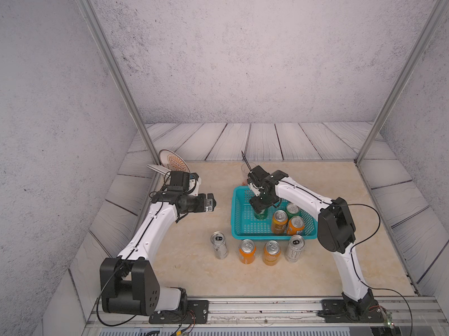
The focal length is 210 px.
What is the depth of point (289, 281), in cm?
81.8
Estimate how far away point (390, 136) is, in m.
1.001
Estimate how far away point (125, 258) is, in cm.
42.6
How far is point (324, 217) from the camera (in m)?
0.537
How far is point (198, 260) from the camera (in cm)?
87.2
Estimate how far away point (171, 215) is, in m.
0.560
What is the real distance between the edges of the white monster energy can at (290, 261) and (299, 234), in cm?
12.8
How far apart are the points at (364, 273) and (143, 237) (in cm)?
82.2
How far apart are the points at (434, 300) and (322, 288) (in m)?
0.403
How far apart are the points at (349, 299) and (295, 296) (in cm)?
19.9
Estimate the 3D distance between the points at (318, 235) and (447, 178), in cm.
52.3
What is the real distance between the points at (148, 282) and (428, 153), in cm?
99.8
